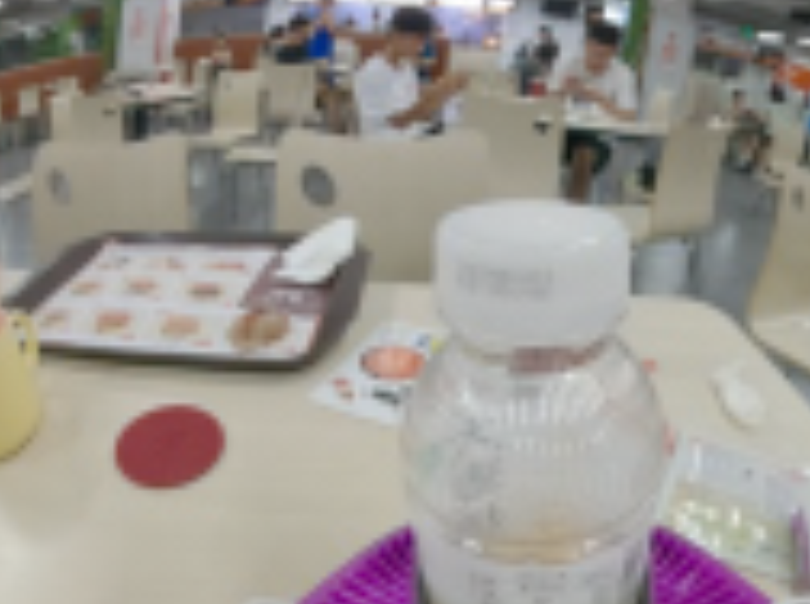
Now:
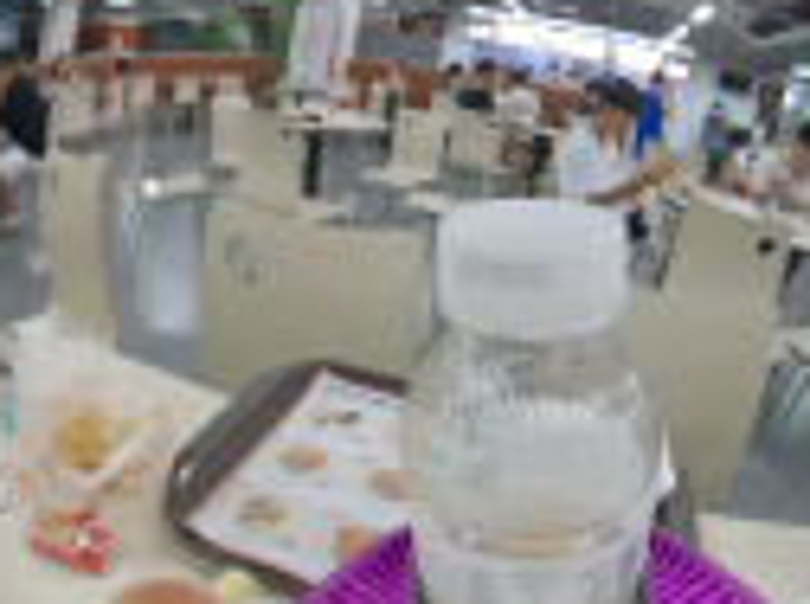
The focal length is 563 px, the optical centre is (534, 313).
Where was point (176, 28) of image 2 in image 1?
[15, 46]
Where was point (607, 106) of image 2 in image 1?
[397, 31]
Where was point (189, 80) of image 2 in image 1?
[30, 91]
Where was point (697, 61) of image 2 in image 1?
out of view
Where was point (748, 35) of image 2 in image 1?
out of view
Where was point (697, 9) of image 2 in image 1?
out of view
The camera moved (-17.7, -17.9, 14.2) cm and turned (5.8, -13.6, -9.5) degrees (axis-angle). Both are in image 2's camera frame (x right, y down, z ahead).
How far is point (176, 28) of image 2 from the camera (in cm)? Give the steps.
Match in image 1: (15, 46)
Lens distortion: too large to triangulate
Estimated depth ≈ 592.0 cm
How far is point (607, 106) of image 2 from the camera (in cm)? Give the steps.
Match in image 1: (397, 31)
Lens distortion: too large to triangulate
Estimated depth ≈ 238.9 cm
